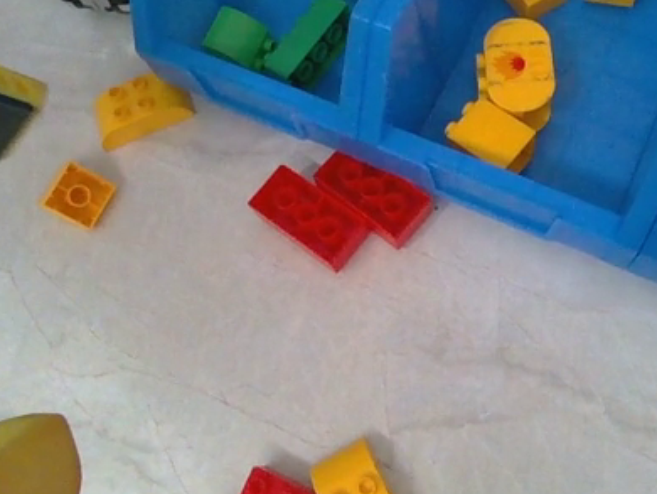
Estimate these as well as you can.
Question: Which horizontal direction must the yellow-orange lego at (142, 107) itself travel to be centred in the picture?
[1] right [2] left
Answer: 1

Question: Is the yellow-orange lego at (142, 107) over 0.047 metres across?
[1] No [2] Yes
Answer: 1

